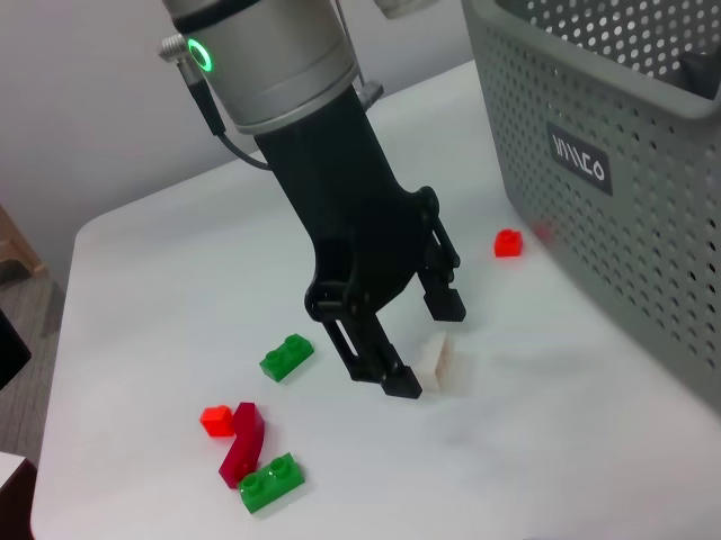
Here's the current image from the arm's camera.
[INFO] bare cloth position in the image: No bare cloth in view
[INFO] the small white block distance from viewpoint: 14.4 in
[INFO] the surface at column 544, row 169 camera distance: 14.3 in
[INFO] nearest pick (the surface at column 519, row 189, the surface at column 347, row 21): The surface at column 519, row 189
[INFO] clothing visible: NO
